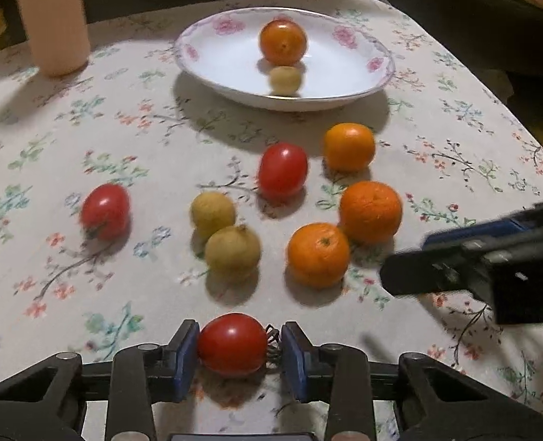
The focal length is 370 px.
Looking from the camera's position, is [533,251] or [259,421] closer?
[533,251]

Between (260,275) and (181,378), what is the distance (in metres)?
0.10

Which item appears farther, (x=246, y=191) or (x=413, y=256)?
(x=246, y=191)

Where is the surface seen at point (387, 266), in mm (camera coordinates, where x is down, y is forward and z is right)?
(19, 151, 49)

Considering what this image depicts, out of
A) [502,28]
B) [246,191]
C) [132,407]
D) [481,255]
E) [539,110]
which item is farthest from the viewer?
[539,110]

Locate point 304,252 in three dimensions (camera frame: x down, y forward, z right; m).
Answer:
(0.015, 0.178, 0.016)

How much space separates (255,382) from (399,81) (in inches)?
12.15

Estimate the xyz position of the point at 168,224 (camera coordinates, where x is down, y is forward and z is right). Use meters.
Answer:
(0.002, 0.209, -0.059)

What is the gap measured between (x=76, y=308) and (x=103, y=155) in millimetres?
118

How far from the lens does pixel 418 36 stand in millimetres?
409

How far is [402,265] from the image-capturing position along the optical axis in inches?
5.70

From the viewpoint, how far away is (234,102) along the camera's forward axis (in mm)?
283

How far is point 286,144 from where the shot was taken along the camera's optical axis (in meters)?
0.22

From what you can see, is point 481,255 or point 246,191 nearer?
point 481,255

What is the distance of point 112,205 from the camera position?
0.617ft

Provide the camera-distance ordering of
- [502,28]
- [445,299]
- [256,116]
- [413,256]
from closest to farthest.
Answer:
1. [413,256]
2. [445,299]
3. [256,116]
4. [502,28]

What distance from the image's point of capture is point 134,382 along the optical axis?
0.258ft

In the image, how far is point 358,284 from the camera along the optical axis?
0.640 feet

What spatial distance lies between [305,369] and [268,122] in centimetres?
20.6

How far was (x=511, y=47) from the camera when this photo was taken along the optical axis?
63.2cm

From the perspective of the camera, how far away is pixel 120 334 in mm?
164

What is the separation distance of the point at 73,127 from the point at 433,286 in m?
0.27

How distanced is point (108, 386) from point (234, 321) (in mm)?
62
